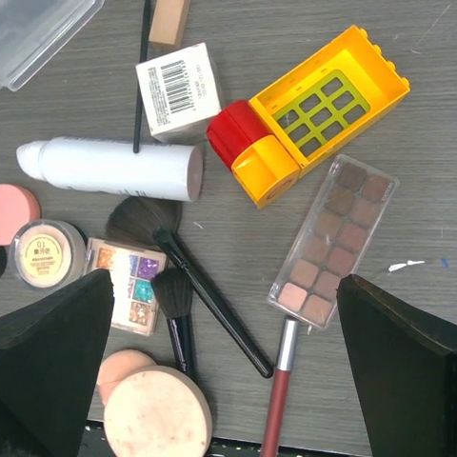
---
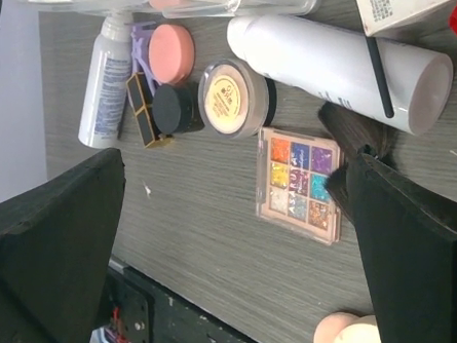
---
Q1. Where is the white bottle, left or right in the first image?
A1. Left.

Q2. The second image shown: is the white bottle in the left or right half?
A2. Right.

